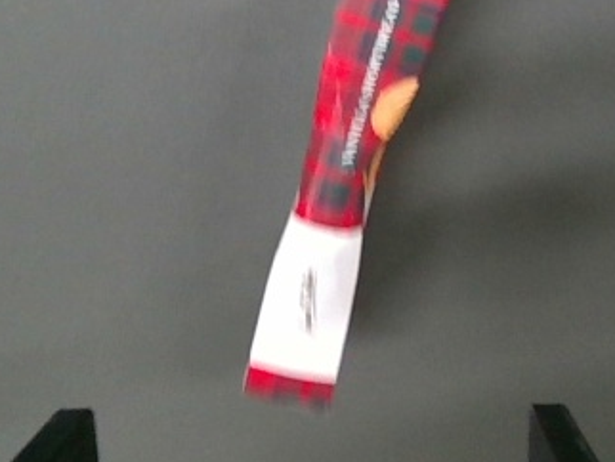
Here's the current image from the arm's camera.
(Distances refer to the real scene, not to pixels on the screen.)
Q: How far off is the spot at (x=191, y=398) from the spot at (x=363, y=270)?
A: The distance is about 13.3 centimeters.
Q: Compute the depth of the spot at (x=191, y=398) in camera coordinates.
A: Its depth is about 46.2 centimeters.
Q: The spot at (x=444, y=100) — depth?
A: The camera is 38.7 centimeters from the spot at (x=444, y=100).
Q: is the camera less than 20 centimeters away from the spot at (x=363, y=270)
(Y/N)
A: N
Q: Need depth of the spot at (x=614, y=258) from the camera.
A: About 41.2 centimeters from the camera.
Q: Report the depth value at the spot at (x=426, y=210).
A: Close to 41.0 centimeters.
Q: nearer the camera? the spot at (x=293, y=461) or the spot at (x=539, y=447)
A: The spot at (x=539, y=447) is the nearer one.
